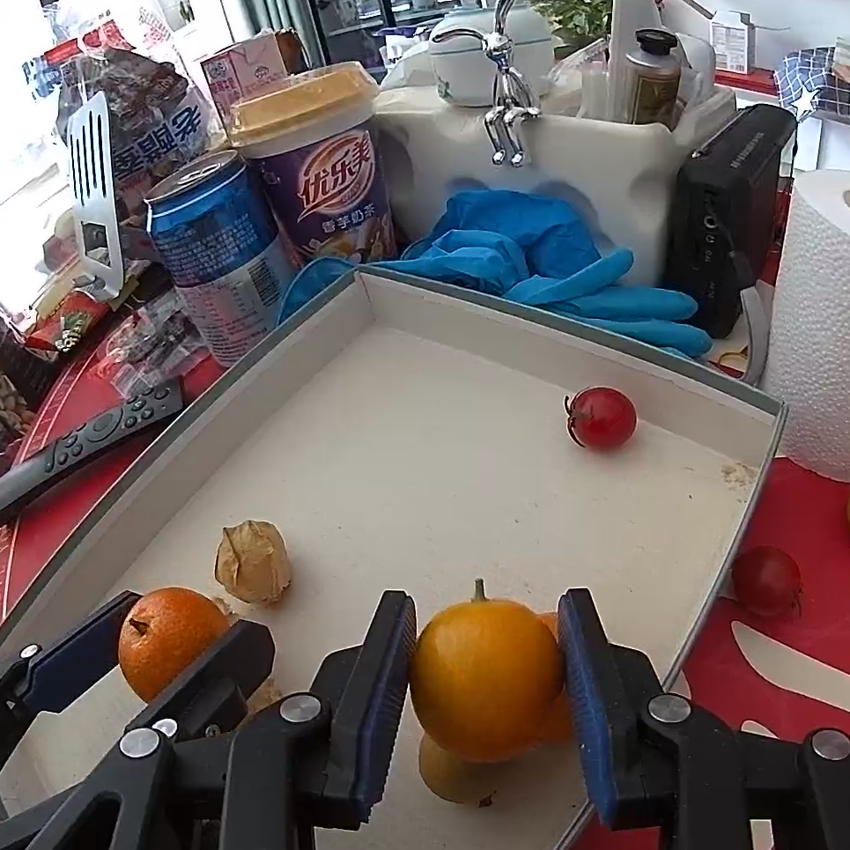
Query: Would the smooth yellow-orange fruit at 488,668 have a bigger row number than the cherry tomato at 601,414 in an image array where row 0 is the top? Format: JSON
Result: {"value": "yes"}
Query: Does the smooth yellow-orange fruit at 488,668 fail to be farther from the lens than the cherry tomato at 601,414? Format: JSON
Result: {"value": "yes"}
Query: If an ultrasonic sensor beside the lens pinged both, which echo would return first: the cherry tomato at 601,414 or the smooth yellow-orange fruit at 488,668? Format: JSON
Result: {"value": "the smooth yellow-orange fruit"}
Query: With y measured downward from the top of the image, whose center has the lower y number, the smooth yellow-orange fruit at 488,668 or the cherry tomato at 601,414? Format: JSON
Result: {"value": "the cherry tomato"}
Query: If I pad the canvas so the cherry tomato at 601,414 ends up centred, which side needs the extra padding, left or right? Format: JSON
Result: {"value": "right"}
